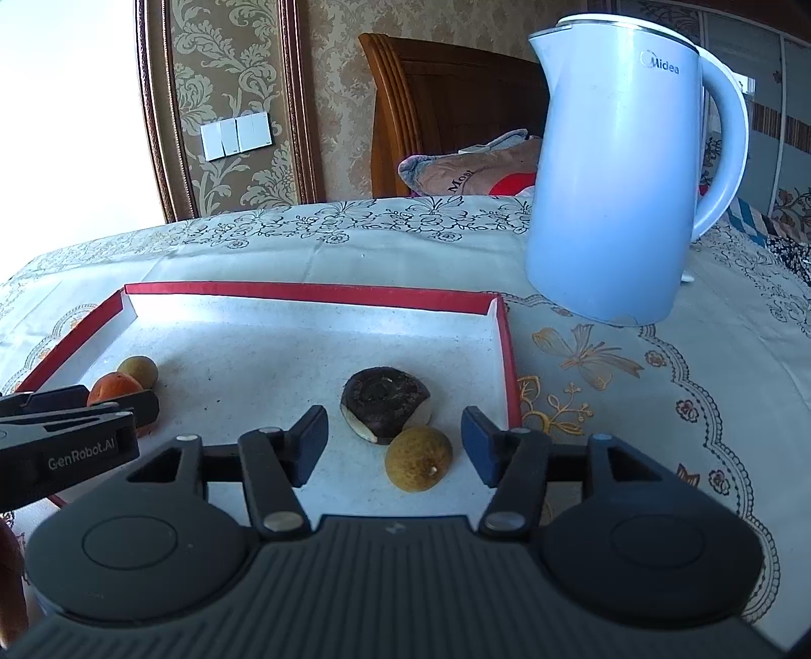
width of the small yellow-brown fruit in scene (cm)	3
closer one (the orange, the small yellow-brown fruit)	small yellow-brown fruit
